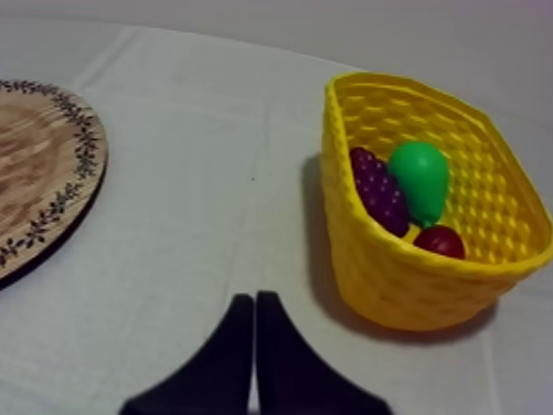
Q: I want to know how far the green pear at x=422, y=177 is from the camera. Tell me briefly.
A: The camera depth at the green pear at x=422, y=177 is 37.6cm.
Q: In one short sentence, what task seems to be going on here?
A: A gripper seems to be moving fruit-like items between the basket and the round board.
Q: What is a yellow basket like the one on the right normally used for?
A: Holding or carrying things
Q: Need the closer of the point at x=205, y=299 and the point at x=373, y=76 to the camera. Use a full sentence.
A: Between the point at x=205, y=299 and the point at x=373, y=76, the one that comes first in depth is the point at x=205, y=299.
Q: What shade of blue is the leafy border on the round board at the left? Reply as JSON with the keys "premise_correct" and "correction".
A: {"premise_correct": false, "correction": "The leafy border is dark, close to black, not blue."}
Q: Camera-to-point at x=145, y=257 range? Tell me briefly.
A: The point at x=145, y=257 is at a depth of 31.5cm.
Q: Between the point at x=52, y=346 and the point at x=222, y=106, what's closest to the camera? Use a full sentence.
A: Of the two, the point at x=52, y=346 and the point at x=222, y=106, the one nearest the camera is the point at x=52, y=346.
